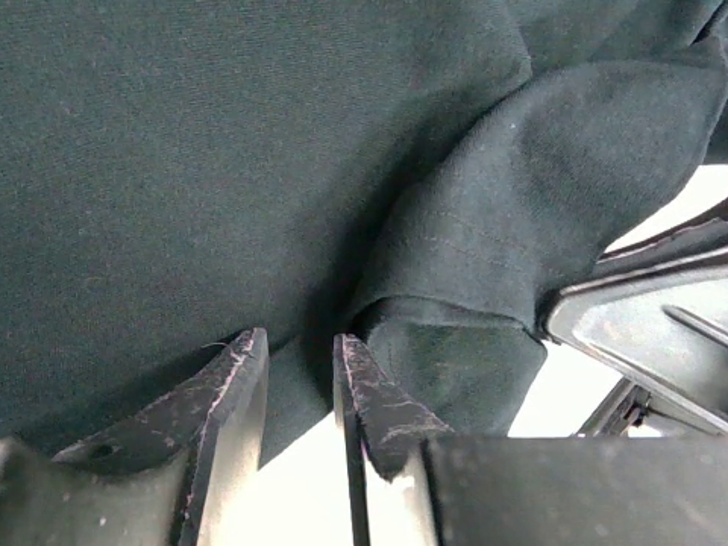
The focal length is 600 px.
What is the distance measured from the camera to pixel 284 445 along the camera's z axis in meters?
0.165

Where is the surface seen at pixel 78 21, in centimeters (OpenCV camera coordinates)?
(-4.5, -4.0, 9.1)

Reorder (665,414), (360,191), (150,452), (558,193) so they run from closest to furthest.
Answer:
(150,452), (360,191), (558,193), (665,414)

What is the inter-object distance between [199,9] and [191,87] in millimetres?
14

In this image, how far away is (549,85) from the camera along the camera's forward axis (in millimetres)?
173

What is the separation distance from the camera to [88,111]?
97 millimetres

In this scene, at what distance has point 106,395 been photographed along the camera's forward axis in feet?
0.391

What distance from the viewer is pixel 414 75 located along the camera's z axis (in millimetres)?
151

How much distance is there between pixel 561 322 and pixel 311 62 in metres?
0.106

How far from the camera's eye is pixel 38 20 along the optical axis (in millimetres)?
87

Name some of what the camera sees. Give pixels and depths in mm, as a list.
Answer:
- black cloth (149, 137): 107 mm

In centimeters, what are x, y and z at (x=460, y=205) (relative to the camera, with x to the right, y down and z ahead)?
(2.5, -1.7, 15.7)

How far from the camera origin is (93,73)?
0.314 ft

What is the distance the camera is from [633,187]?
7.05 inches

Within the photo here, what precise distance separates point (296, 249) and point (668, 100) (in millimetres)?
124

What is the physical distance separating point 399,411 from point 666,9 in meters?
0.226

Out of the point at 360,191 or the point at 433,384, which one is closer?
the point at 360,191

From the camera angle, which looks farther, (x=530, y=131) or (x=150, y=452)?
(x=530, y=131)
